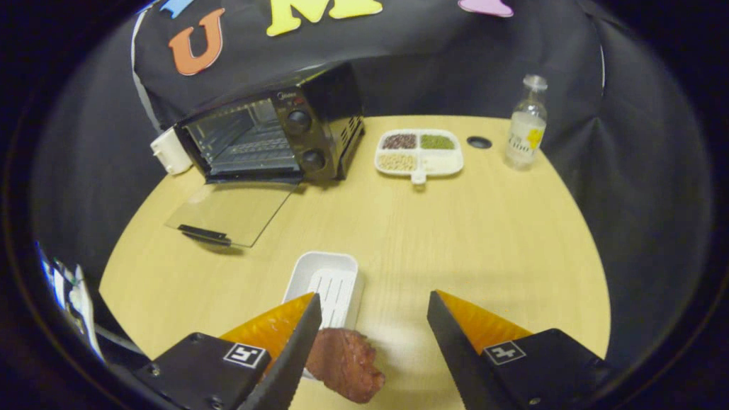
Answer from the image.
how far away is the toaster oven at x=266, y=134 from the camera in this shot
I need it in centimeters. 52.2 cm
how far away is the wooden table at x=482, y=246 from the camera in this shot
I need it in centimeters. 25.8 cm
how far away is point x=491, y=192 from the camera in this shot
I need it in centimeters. 32.2 cm
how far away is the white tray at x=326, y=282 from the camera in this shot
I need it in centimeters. 24.7 cm
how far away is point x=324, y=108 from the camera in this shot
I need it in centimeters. 30.6 cm
